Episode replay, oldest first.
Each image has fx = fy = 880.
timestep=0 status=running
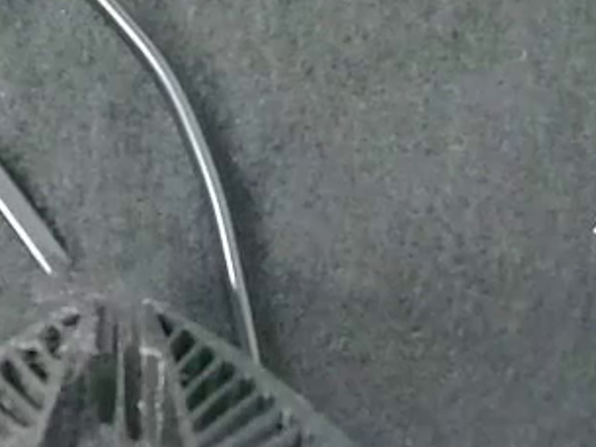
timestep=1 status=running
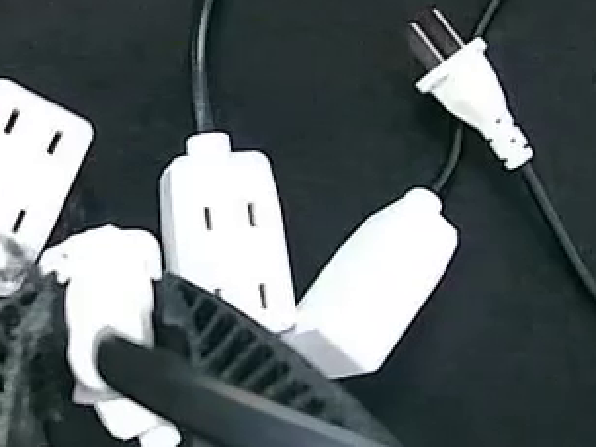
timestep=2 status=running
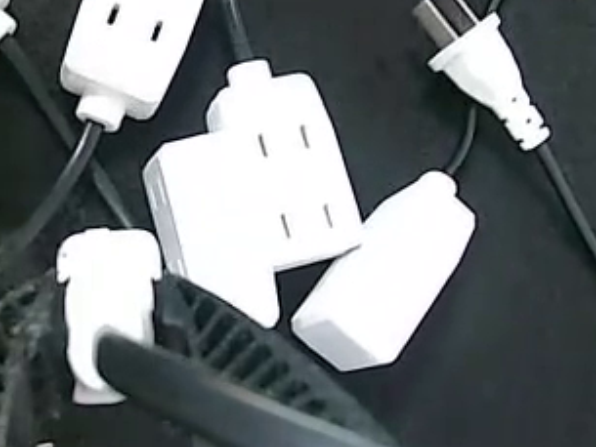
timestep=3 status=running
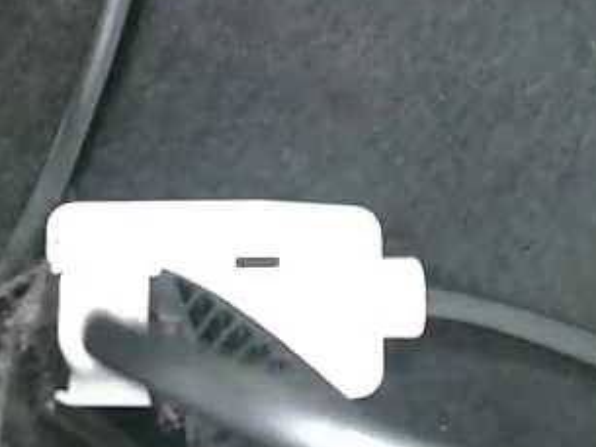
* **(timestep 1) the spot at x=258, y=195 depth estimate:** 226 millimetres
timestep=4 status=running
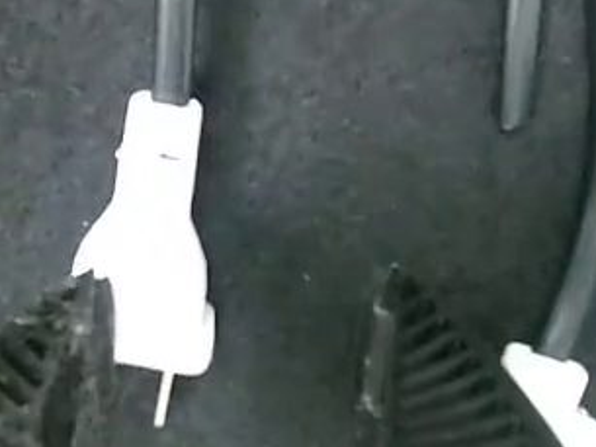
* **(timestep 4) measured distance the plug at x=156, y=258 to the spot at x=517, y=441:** 52 millimetres
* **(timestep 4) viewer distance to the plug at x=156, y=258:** 124 millimetres
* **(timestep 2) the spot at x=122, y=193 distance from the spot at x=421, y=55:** 100 millimetres
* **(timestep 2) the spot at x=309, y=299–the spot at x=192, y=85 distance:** 67 millimetres
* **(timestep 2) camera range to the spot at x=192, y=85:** 245 millimetres
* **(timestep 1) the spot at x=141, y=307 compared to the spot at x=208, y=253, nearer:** the spot at x=141, y=307
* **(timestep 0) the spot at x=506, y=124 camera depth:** 137 millimetres
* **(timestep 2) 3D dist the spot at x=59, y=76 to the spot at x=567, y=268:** 154 millimetres
